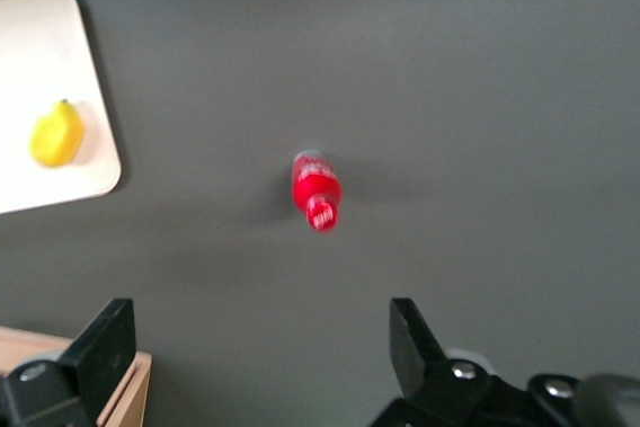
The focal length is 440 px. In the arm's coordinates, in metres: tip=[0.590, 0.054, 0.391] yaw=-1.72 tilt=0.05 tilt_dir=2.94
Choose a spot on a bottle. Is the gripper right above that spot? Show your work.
Bottle: at (316, 185)
Spot straight below the gripper: (279, 143)
Gap right in the image ≈ 0.038 m
Gap up in the image ≈ -0.025 m
Image right, in the arm's axes = (cos(yaw), sin(yaw)) = (cos(-1.72), sin(-1.72)) = (-0.149, -0.989)
Image up, in the arm's axes = (-sin(yaw), cos(yaw)) = (0.989, -0.149)
Move = gap right * image right + gap up * image up = 0.038 * (-0.149, -0.989) + (-0.025) * (0.989, -0.149) = (-0.030, -0.034) m
New position = tip + move = (0.590, 0.054) + (-0.030, -0.034) = (0.560, 0.020) m
Distance to move = sqrt((-0.030)^2 + (-0.034)^2) = 0.045 m
Lined up (within 0.02 m)? 0.045 >= 0.02, so no
